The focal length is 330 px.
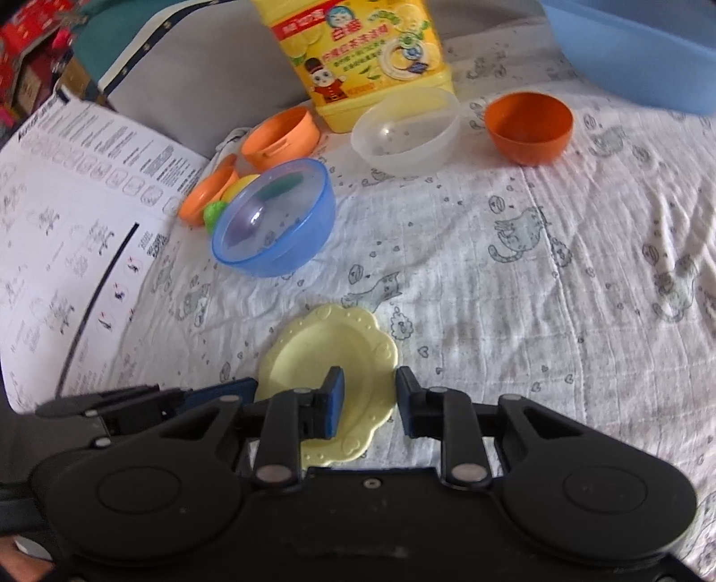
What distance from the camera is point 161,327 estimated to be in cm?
30.1

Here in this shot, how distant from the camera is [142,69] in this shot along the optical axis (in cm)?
40.1

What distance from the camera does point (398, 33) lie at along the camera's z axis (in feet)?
0.750

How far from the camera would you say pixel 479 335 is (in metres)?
0.168

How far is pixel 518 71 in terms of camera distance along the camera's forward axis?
0.901 ft

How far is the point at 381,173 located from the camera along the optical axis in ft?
0.872

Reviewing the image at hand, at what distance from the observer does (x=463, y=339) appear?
17.1cm

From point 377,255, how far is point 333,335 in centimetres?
7.1

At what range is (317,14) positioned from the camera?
21.5 centimetres

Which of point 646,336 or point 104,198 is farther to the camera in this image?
point 104,198

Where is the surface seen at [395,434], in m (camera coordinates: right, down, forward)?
(0.012, 0.065, 0.147)

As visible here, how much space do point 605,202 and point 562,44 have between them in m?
0.214

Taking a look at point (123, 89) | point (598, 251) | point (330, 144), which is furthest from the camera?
point (123, 89)

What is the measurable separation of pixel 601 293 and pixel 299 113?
0.364 m

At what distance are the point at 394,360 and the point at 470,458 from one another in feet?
0.318

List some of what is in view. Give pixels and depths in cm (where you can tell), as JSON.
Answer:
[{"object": "blue bowl", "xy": [275, 220], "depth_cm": 28.7}, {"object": "orange bowl", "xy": [530, 128], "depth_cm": 21.2}, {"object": "clear bowl", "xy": [404, 130]}, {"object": "cat-print cloth", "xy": [559, 291], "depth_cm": 16.1}, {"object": "yellow plate", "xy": [321, 354], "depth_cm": 17.4}]

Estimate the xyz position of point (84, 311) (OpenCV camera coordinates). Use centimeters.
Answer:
(-40.8, 2.3, 34.4)

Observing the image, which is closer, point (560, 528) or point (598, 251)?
point (560, 528)
